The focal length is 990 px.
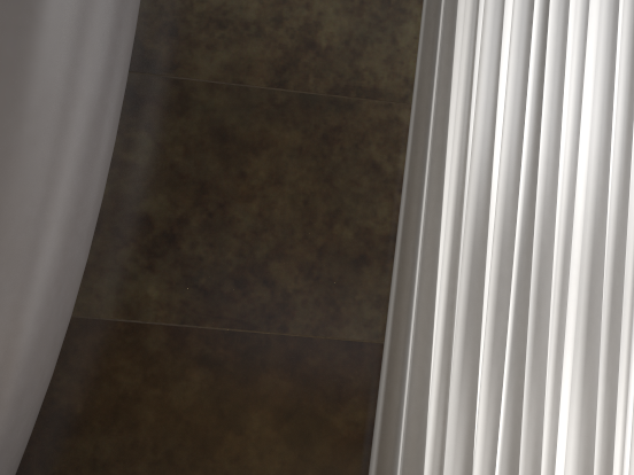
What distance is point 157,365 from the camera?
1.48 meters

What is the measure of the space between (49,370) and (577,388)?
74 cm

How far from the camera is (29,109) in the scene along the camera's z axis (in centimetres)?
108

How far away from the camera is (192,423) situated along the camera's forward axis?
1.48 metres

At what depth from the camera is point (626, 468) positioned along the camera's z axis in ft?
4.98

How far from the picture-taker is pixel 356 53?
4.87 ft

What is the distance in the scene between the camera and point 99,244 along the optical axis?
1.47 m

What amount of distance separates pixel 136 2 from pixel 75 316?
48 cm

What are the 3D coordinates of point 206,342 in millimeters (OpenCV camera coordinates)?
(-158, 147, 1481)

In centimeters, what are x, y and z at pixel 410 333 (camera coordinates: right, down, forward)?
(14, 14, 146)

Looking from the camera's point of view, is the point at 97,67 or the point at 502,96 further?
the point at 502,96

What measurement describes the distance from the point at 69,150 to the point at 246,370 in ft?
1.59

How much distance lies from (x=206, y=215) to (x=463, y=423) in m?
0.47

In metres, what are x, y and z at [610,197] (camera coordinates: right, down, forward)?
(0.45, -0.06, 1.50)

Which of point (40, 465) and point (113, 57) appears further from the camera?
point (40, 465)

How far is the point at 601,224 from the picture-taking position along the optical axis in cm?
147

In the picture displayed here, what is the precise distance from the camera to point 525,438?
1466 millimetres

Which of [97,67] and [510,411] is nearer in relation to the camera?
[97,67]

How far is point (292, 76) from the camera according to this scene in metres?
1.48

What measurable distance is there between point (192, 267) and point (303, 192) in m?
0.19

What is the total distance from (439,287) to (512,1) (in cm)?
45
